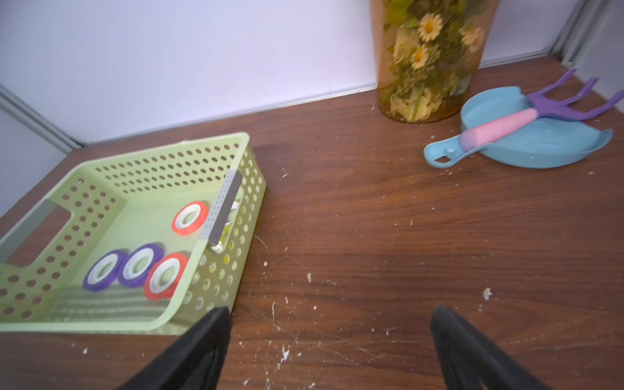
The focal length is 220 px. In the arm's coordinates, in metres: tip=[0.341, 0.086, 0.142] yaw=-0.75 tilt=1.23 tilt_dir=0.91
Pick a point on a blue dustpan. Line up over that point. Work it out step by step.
Blue dustpan: pixel (551, 142)
Going straight down, the gripper lands at: (366, 367)
Gap right in the picture ≈ 0.250 m
Gap up in the picture ≈ 0.198 m
Picture right, in the arm's axes = (cos(yaw), sin(yaw)) = (cos(-0.75), sin(-0.75)) = (0.732, -0.682)
Picture up, in the arm's axes = (-sin(yaw), cos(yaw)) = (0.682, 0.732)
Move = gap right × picture right + gap up × picture up = 0.250 × (0.732, -0.682) + 0.198 × (0.682, 0.732) = (0.318, -0.026) m
New position = tip + move = (0.341, 0.086) + (0.318, -0.026) = (0.659, 0.060) m
Distance to move = √(0.318² + (-0.026)²) = 0.319 m
Already lined up (within 0.02 m)? 0.319 ≥ 0.02, so no
